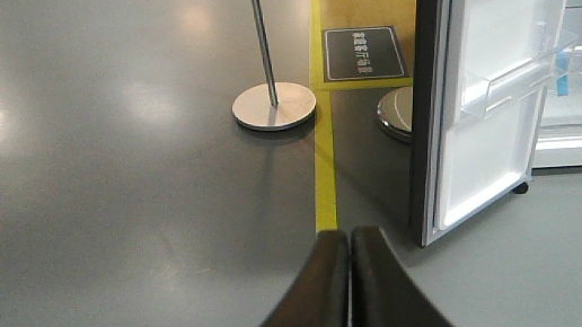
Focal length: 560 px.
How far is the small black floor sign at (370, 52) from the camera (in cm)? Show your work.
Actual span ≈ 28.8 cm
Edges: (325, 55), (399, 51)
Span in pixels = √((399 - 325)² + (55 - 51)²) = 74 px
Distance from the camera = focal length × actual span / span in pixels = 560 × 28.8 / 74 = 217.9 cm
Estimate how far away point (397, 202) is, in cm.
144.0
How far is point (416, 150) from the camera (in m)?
1.132
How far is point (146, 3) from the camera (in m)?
2.674
